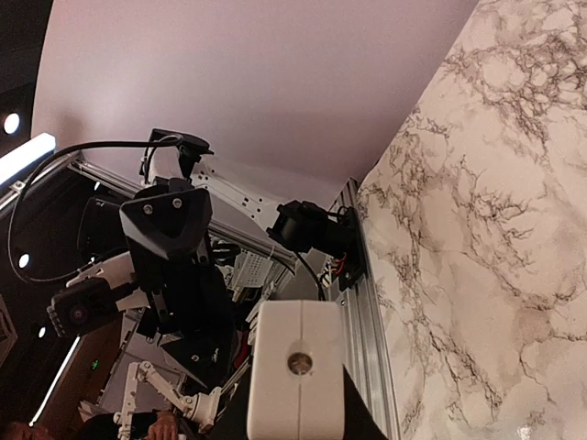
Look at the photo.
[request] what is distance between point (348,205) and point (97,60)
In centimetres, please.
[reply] 70.8 centimetres
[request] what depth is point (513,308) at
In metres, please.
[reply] 0.215 metres
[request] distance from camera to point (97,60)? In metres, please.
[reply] 0.619 metres
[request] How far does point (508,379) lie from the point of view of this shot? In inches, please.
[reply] 7.3 inches
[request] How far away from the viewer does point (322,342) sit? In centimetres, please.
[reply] 6.4 centimetres
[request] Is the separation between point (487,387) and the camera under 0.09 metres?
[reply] no
